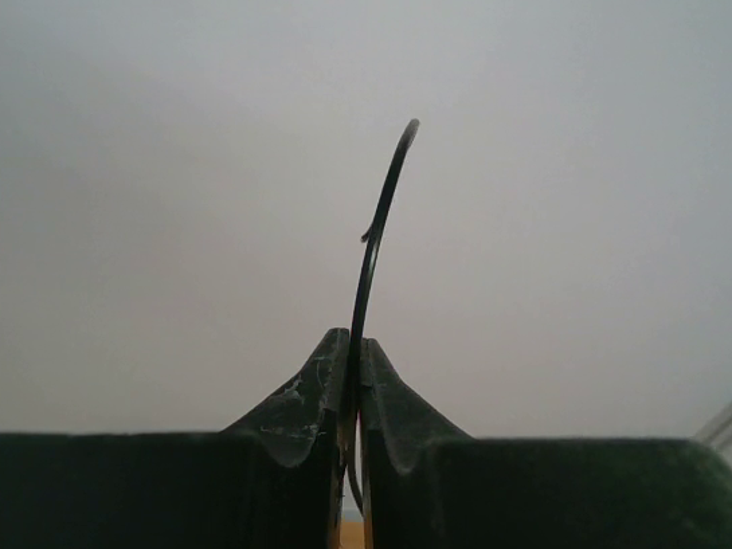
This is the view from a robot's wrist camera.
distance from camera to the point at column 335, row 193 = 0.521 metres
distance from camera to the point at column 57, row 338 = 0.551 metres
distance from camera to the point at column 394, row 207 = 0.541 metres
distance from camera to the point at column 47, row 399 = 0.593 metres
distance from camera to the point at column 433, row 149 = 0.516 metres
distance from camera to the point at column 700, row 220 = 0.624 metres
